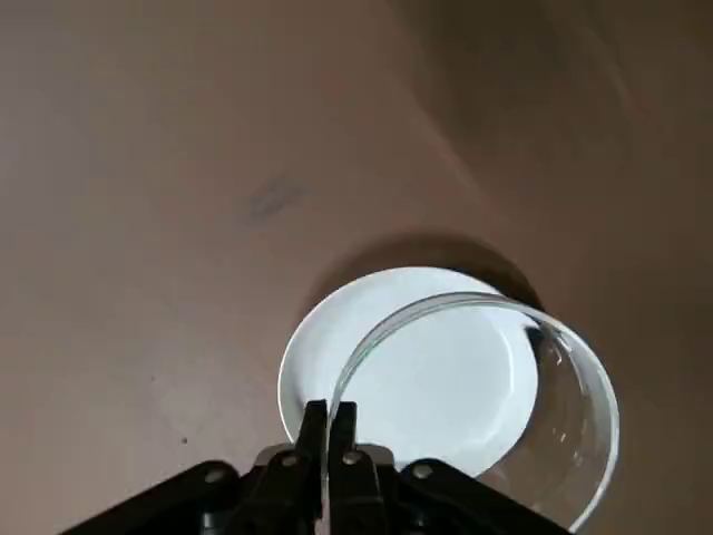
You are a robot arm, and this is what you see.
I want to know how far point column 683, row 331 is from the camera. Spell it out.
twelve inches

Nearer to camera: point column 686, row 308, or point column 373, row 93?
point column 373, row 93

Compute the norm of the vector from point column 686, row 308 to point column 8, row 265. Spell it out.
eighteen inches

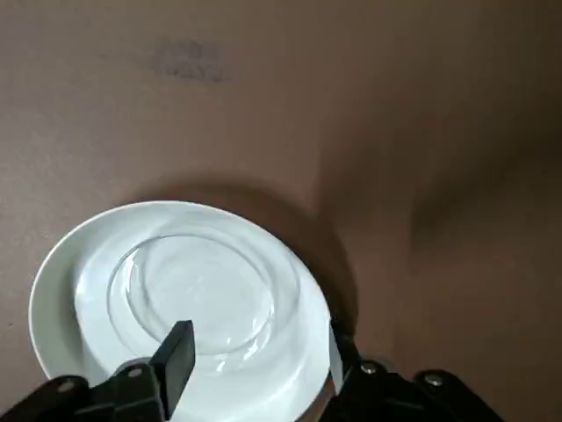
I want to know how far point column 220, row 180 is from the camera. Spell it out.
eight inches

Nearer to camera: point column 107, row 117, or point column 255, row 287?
point column 107, row 117

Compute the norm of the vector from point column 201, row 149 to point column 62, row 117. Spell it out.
three inches

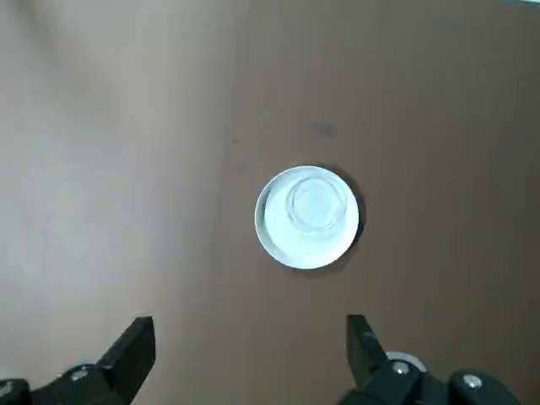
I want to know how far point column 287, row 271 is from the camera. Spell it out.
twenty-four inches

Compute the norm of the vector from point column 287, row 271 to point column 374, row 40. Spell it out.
seventeen inches

